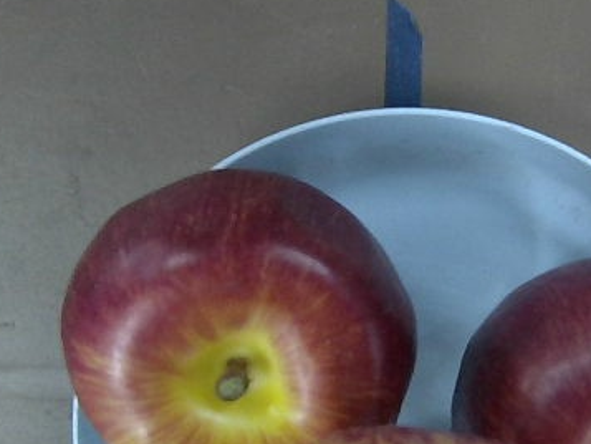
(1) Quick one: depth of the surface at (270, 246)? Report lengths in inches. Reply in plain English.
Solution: Looks like 6.1 in.
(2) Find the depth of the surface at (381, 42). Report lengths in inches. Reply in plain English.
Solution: It's about 8.3 in away.
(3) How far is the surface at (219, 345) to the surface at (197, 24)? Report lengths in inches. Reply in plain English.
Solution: Somewhere around 3.9 in.
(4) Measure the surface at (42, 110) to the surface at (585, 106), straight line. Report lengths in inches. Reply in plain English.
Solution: Close to 5.9 in.
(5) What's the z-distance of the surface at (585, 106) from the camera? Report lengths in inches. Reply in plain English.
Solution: Close to 8.2 in.
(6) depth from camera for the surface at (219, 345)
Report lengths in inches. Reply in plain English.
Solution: It's roughly 6.1 in from the lens.
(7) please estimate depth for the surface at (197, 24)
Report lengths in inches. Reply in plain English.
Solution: I'd estimate 8.5 in.
